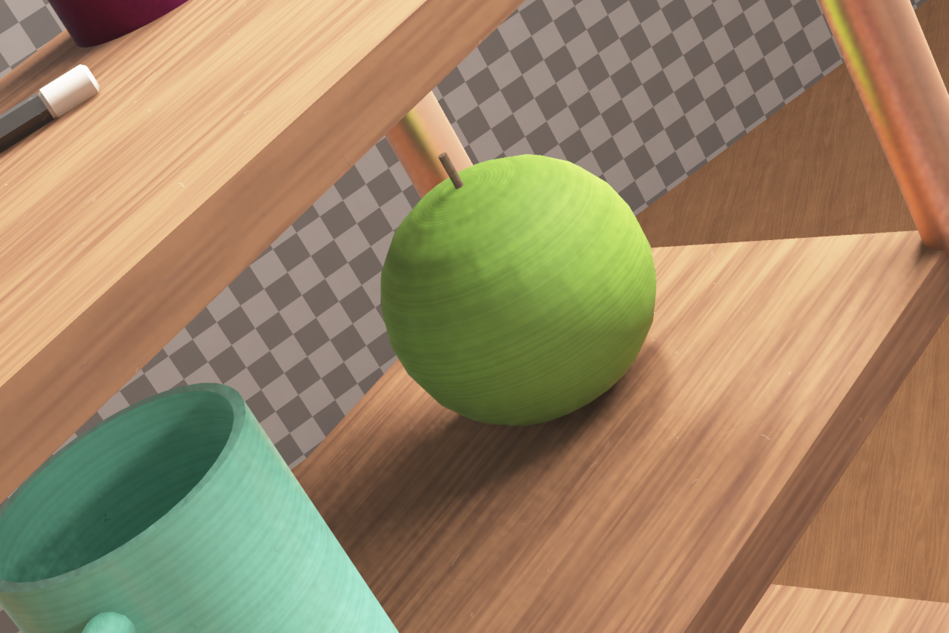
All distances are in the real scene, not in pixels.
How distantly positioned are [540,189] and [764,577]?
0.118 metres

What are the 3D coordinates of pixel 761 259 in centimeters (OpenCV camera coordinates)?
(8.3, -1.7, 51.1)

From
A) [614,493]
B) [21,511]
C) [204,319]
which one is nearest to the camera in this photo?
[21,511]

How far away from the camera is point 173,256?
0.296 m

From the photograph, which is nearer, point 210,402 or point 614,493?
point 210,402

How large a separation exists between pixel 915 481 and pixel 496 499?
2.338 metres

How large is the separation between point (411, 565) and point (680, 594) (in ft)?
0.298

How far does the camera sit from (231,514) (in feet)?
1.240

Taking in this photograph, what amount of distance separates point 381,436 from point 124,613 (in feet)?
0.555

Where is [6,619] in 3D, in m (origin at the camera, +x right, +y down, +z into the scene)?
(-0.944, 0.611, 3.540)

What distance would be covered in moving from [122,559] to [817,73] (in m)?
3.856

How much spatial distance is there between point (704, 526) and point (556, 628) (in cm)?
4.3

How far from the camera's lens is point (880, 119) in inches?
17.76

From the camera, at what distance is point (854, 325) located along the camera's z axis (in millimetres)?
458

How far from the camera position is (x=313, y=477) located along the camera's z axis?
0.531 meters

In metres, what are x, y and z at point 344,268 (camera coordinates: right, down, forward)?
(-0.273, -0.100, 3.680)

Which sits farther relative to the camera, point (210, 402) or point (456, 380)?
point (456, 380)

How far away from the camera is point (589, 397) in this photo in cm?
47.2

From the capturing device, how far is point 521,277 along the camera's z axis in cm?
44.8

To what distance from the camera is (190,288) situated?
0.299 meters

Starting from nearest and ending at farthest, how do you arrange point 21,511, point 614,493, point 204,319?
point 21,511
point 614,493
point 204,319

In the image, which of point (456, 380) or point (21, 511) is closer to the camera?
point (21, 511)

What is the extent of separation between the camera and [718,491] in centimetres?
42.6
